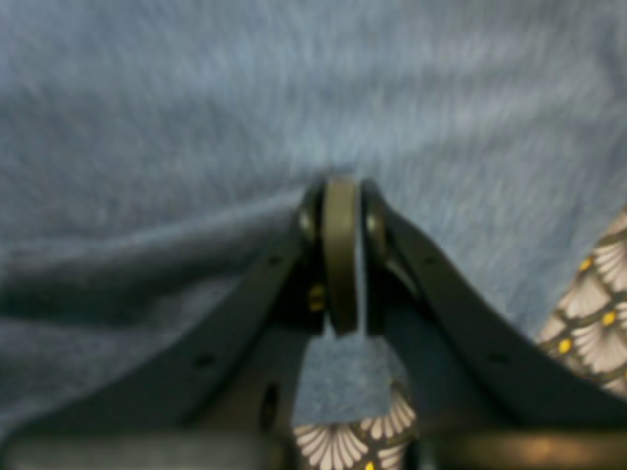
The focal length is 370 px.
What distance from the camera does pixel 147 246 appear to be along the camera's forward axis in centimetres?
15.3

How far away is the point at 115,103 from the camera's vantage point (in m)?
0.161

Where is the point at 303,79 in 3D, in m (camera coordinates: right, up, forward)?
(-0.004, 0.067, 0.160)

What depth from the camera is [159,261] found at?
0.491ft

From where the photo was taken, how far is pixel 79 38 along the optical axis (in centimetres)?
16.0

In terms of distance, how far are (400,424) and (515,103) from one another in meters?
0.154

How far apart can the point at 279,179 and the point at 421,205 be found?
0.206 feet

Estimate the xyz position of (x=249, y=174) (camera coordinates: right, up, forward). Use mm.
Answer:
(-26, 25, 160)

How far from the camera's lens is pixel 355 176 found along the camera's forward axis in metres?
0.159

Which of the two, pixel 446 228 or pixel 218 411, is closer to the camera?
pixel 218 411

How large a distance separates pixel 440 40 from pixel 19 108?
0.579ft

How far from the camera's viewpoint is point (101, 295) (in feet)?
0.485

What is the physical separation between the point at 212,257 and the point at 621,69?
0.674ft

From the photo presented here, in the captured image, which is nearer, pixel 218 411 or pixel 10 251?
pixel 218 411

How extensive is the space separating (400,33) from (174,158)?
11.1 cm

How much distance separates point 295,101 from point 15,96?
11.1 cm

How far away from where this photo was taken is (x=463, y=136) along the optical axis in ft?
0.524

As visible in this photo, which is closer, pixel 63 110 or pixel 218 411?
pixel 218 411

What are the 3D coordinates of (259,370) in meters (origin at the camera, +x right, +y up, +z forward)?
(-0.009, -0.023, 0.066)

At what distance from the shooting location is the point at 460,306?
0.067 meters

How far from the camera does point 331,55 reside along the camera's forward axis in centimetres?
16.0
